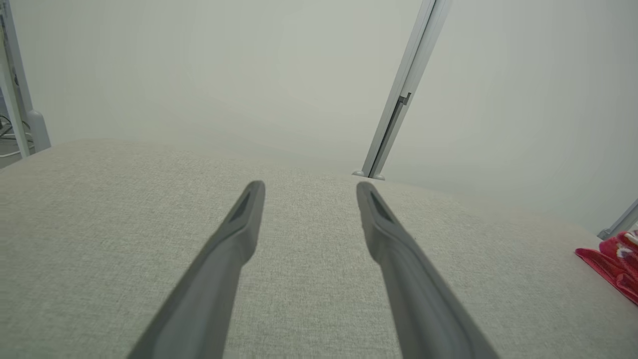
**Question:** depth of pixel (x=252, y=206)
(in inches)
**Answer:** 3.4in

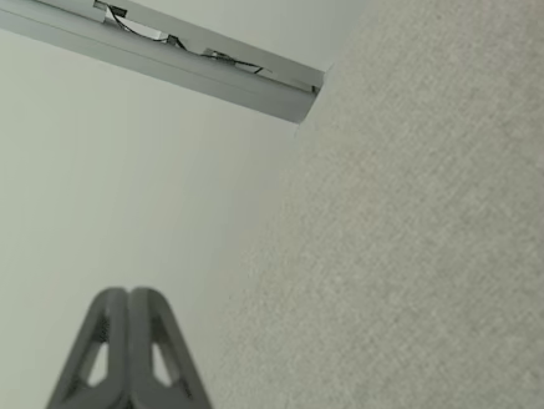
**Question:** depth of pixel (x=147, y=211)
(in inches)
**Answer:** 30.2in

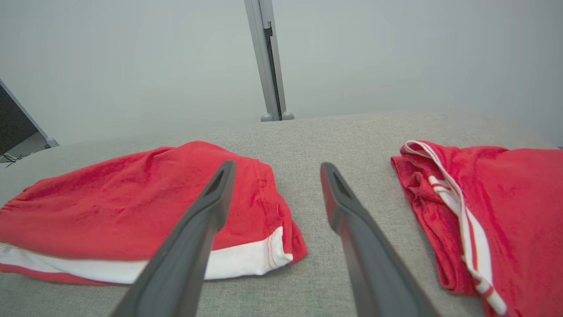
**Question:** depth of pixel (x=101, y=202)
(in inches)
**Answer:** 8.9in

